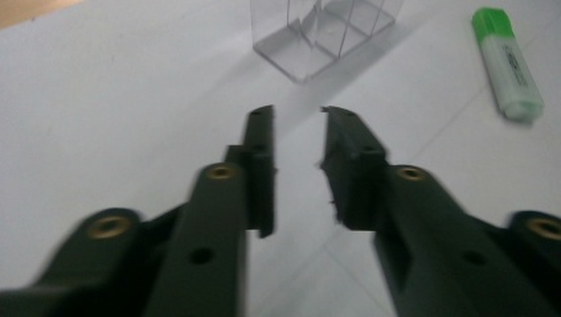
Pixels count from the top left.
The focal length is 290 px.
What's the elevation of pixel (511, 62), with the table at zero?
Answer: Roughly 0.016 m
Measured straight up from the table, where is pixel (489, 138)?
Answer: Roughly 0.000 m
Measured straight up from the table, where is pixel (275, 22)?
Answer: Roughly 0.022 m
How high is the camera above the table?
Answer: Roughly 0.158 m
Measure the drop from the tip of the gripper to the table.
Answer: Roughly 0.067 m
